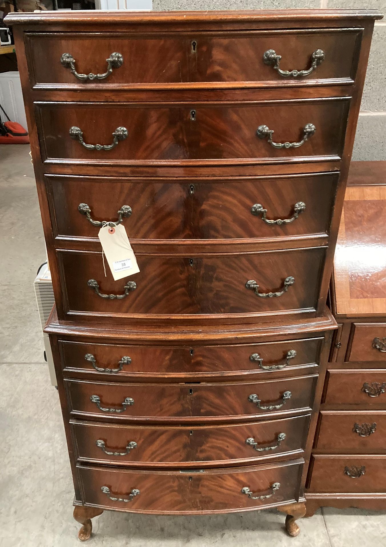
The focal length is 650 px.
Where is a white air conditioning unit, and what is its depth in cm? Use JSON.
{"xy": [45, 312], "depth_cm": 231.4}
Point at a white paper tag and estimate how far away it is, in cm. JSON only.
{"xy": [118, 251], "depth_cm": 141.4}
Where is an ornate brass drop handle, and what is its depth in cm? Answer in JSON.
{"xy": [91, 76], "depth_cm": 126.1}
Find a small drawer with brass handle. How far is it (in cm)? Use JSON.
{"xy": [190, 400], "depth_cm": 160.7}
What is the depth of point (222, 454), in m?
1.685
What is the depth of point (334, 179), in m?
1.382
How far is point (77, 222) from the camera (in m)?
1.408
